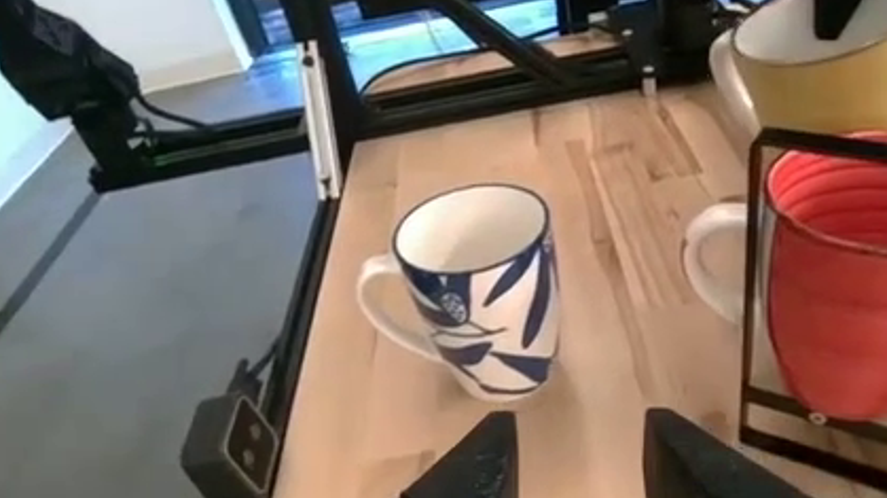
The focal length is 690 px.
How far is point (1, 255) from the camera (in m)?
2.617
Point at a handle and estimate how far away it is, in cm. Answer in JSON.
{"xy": [382, 265], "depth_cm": 36.5}
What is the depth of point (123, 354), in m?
2.008
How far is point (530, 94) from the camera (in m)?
0.700
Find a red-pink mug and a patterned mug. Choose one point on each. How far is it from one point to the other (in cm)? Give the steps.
Red-pink mug: pixel (883, 234), depth ≈ 25.3 cm
Patterned mug: pixel (475, 244), depth ≈ 39.3 cm
Offset in the image plane ≈ 16.1 cm
Depth offset = 39.3 - 25.3 = 14.0 cm
Distance = sqrt(offset in the image plane^2 + depth offset^2) = sqrt(16.1^2 + 14.0^2) = 21.3 cm
